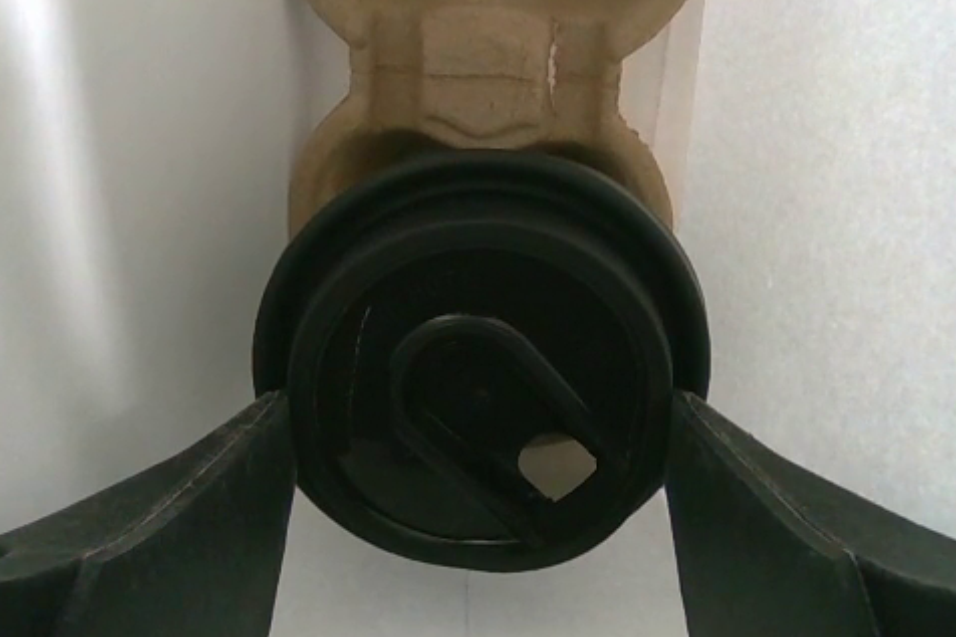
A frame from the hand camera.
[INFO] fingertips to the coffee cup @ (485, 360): 0.014 metres.
